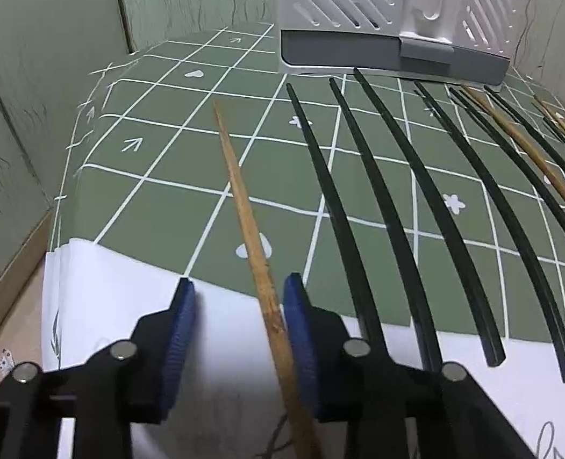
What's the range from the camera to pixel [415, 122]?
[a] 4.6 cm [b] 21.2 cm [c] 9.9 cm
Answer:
b
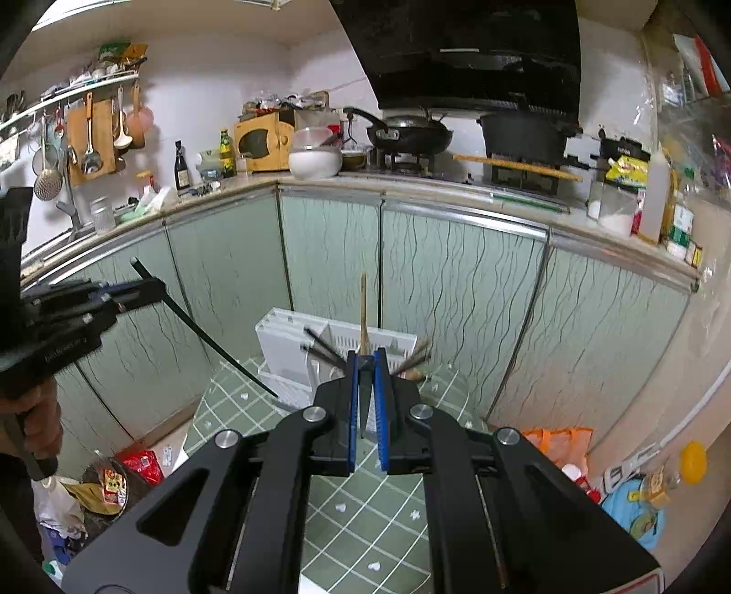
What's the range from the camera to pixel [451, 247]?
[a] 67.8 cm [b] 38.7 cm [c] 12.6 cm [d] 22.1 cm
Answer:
a
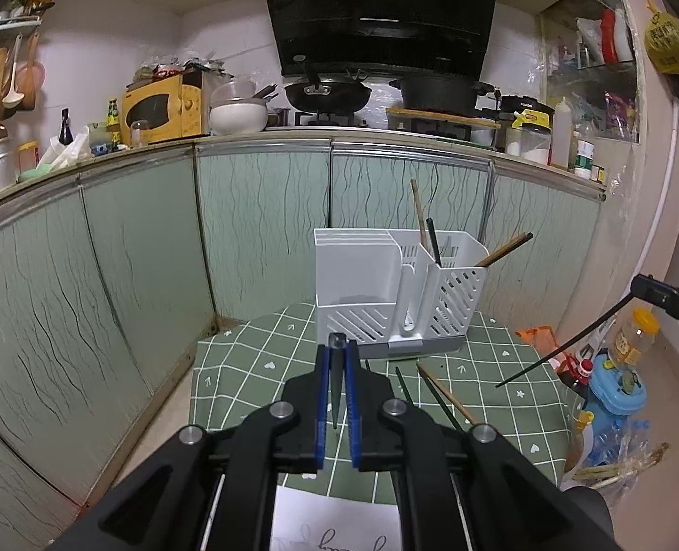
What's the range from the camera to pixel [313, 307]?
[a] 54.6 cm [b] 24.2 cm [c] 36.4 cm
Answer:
a
